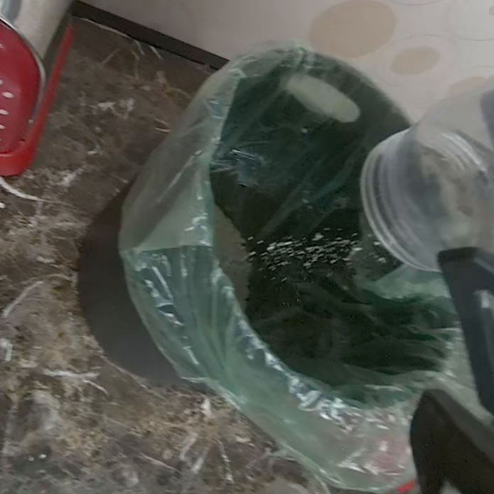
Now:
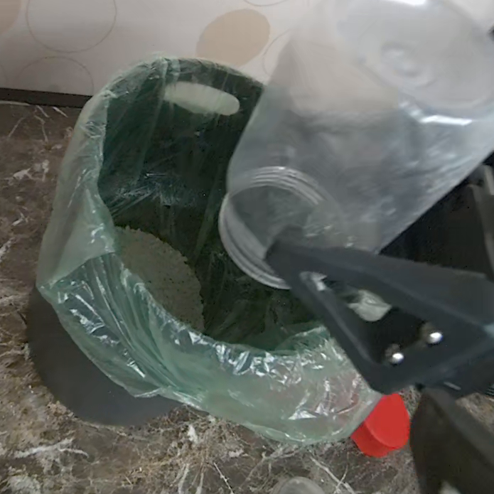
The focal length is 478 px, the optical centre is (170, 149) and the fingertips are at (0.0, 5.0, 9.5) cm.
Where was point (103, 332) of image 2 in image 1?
[170, 310]
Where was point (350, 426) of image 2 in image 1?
[389, 487]
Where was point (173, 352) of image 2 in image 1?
[240, 362]
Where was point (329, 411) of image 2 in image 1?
[377, 470]
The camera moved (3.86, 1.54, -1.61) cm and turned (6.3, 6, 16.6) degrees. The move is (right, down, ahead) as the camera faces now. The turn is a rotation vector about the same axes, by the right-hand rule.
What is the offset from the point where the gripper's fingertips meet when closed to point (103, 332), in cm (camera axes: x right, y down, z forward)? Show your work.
Same point in image 1: (170, 310)
Lens distortion: small
With the camera's turn undone = (170, 310) rotated by (-6.3, -6, -16.6) degrees = (175, 371)
Parallax in x = 175 - 103 = 72 px
Pixels from centre = 175 - 170 = 5 px
Depth = (focal length · move right - pixels from centre · move ahead) / parallax = (478 · 3.86 - 5 · (-1.61)) / 72 = (1845.08 - (-8.05)) / 72 = 1853.13 / 72 = 25.7 cm
Right of the camera ≈ -3.6 cm
Down from the camera ≈ 9.2 cm
From the fingertips = (right, down, depth) - fingertips = (-3.6, 9.2, 25.7) - (0.0, 5.0, 9.5) = (-3.6, 4.2, 16.2) cm
Would the fingertips close on that exact spot? no
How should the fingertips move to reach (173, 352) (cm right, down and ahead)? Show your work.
Same point in image 1: (240, 362)
Lens distortion: small
With the camera's turn undone = (240, 362) rotated by (-6.3, -6, -16.6) degrees = (260, 400)
Parallax in x = 260 - 173 = 87 px
Pixels from centre = 260 - 170 = 90 px
Depth = (focal length · move right - pixels from centre · move ahead) / parallax = (478 · 3.86 - 90 · (-1.61)) / 87 = (1845.08 - (-144.9)) / 87 = 1989.98 / 87 = 22.9 cm
Right of the camera ≈ 0.1 cm
Down from the camera ≈ 9.2 cm
From the fingertips = (right, down, depth) - fingertips = (0.1, 9.2, 22.9) - (0.0, 5.0, 9.5) = (0.1, 4.2, 13.4) cm
Would the fingertips close on that exact spot? no
